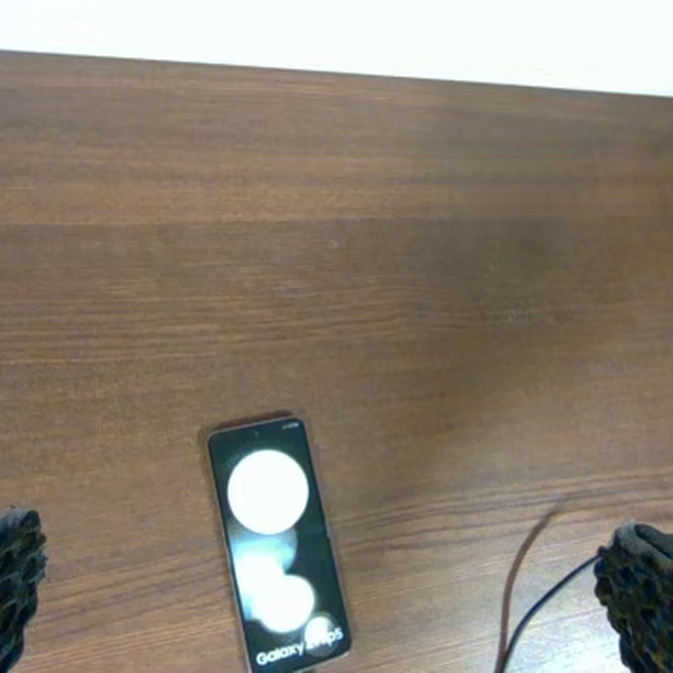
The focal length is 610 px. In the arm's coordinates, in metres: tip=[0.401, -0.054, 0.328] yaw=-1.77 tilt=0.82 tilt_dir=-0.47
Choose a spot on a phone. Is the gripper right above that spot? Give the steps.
Phone: at (290, 608)
Going straight down, the gripper lands at: (190, 545)
Offset right in the image ≈ 0.070 m
Offset up in the image ≈ -0.039 m
Image right, in the arm's axes = (cos(yaw), sin(yaw)) = (cos(-1.77), sin(-1.77)) = (-0.198, -0.980)
Image up, in the arm's axes = (-sin(yaw), cos(yaw)) = (0.980, -0.198)
Move = offset right × image right + offset up × image up = 0.070 × (-0.198, -0.980) + (-0.039) × (0.980, -0.198) = (-0.052, -0.061) m
New position = tip + move = (0.401, -0.054) + (-0.052, -0.061) = (0.349, -0.115) m
Length of the move = √((-0.052)² + (-0.061)²) = 0.080 m
Lined up (within 0.02 m)? 0.080 ≥ 0.02, so no
